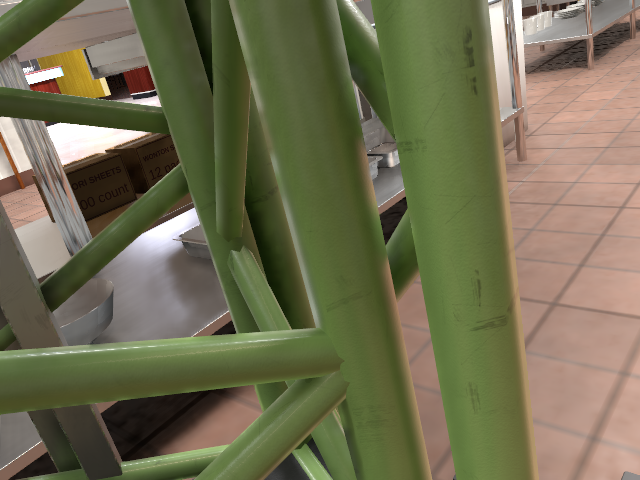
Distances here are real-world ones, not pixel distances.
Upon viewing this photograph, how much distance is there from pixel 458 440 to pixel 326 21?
9.1 cm

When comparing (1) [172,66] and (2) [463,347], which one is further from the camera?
(1) [172,66]

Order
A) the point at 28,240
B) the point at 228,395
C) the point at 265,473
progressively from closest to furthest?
the point at 265,473, the point at 228,395, the point at 28,240

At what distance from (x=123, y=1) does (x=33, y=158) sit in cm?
89.4

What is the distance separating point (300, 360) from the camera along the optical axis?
11.6 cm

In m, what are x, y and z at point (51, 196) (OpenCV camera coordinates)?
(-0.811, -0.131, 1.709)

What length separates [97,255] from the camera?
0.652ft

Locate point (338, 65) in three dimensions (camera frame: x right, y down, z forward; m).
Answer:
(0.003, -0.031, 0.102)

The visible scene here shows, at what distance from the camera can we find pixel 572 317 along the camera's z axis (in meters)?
1.295

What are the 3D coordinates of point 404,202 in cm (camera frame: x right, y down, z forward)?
(33.3, -14.8, 222.9)

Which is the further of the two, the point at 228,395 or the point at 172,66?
the point at 228,395

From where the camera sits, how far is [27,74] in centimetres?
877.8

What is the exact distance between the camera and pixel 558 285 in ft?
4.693

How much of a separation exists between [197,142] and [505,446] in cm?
13.4

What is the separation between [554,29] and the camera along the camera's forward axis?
4231 mm

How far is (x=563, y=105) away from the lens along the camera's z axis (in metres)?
3.036

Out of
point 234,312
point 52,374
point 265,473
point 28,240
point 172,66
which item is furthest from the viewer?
point 28,240

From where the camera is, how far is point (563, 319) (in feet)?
4.250

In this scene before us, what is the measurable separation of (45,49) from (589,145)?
2.062m

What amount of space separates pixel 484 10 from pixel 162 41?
121 mm

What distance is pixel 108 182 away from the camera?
87.27 inches

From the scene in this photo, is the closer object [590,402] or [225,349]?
[225,349]

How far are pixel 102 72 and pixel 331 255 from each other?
2.713 metres
